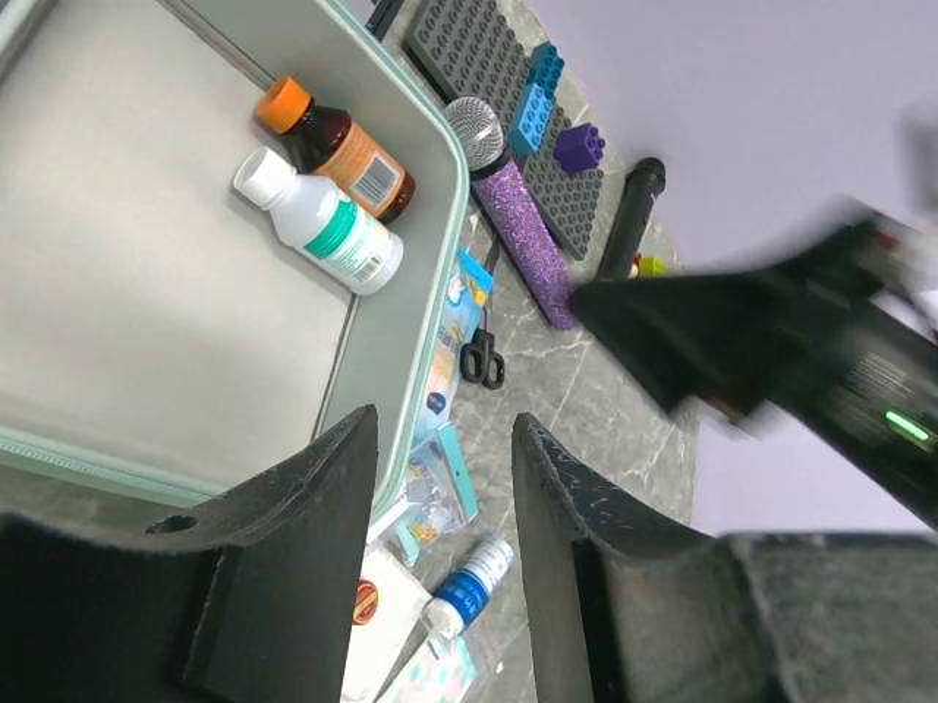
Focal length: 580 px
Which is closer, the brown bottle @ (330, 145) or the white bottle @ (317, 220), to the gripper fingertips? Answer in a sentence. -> Pretty sure it's the white bottle.
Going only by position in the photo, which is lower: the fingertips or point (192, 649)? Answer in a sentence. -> Point (192, 649) is lower in the photo.
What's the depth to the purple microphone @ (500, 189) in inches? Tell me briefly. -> Estimated at 19.1 inches.
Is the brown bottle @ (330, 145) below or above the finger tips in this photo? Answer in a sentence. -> In the photo, the brown bottle @ (330, 145) is above the finger tips.
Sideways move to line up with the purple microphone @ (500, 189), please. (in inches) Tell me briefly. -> Around 1.2 inches right.
